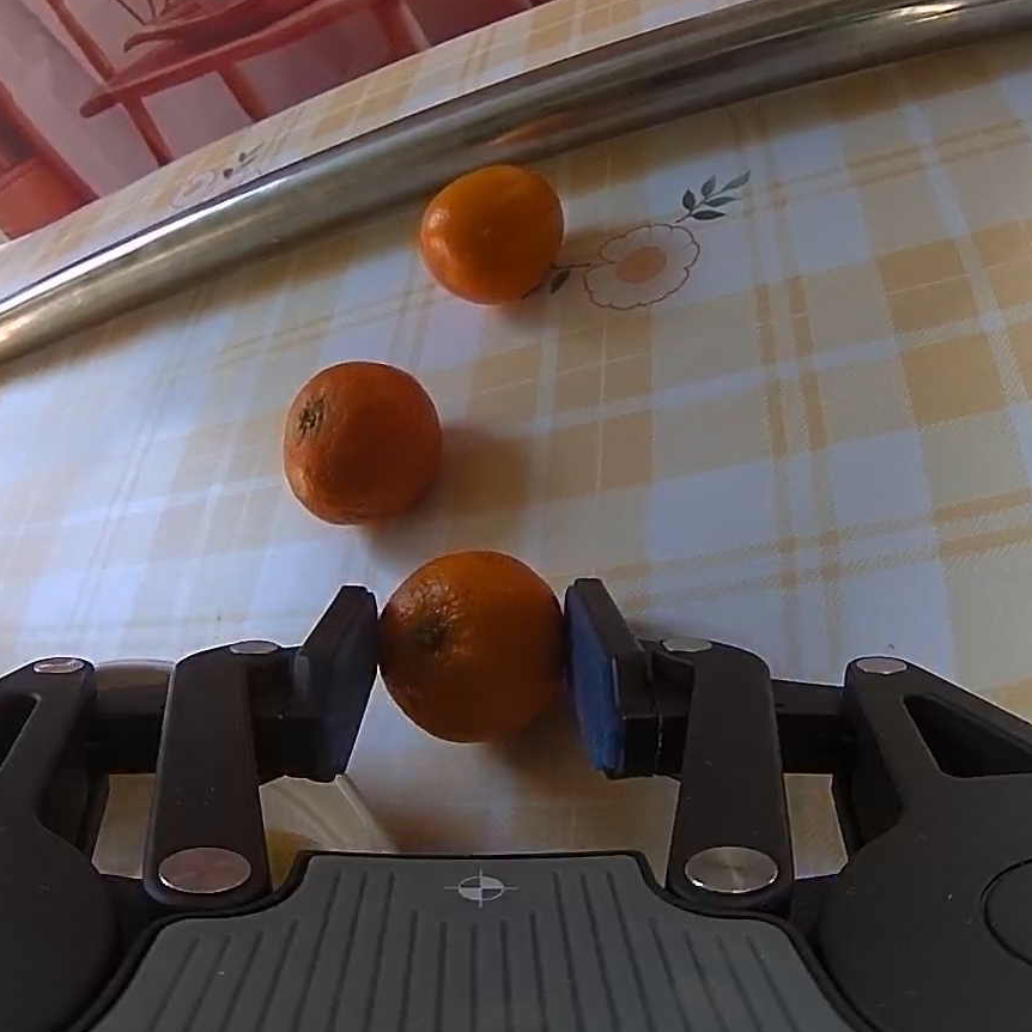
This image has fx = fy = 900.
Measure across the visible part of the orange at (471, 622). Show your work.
True span ≈ 3.0 cm
Endpoints: (471, 552), (471, 741)
Span in pixels = 741 - 552 = 189 px
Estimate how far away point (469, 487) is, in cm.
21.1
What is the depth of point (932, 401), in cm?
16.2
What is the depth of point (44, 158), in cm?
87.6
